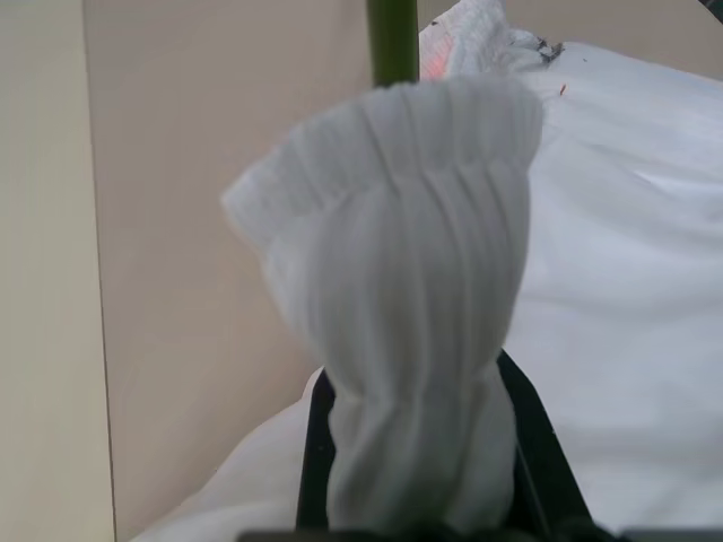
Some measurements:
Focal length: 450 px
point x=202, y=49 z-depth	12.6 inches
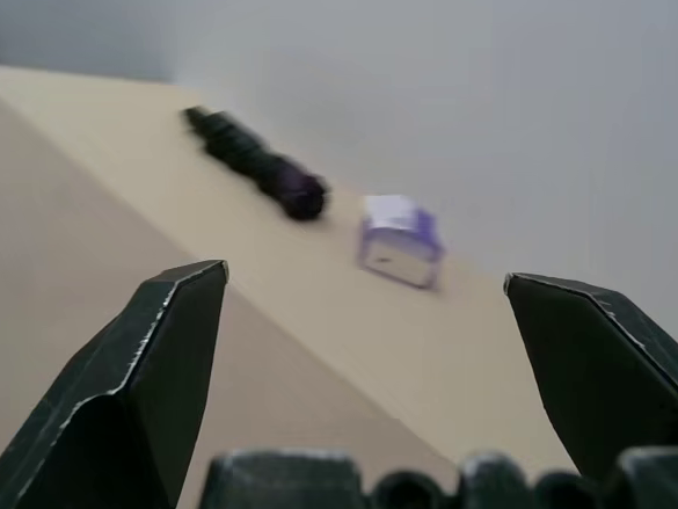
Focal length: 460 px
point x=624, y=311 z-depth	2.8 inches
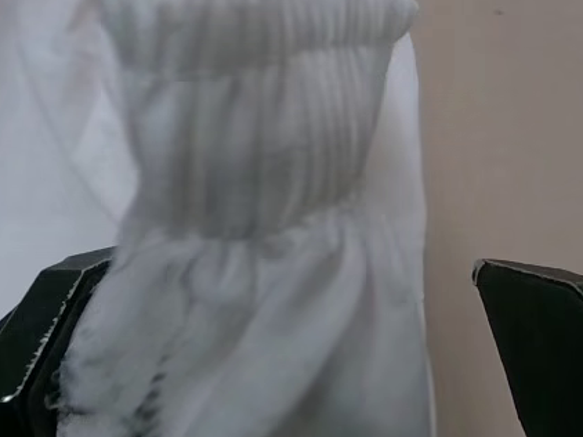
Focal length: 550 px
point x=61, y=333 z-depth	2.5 inches
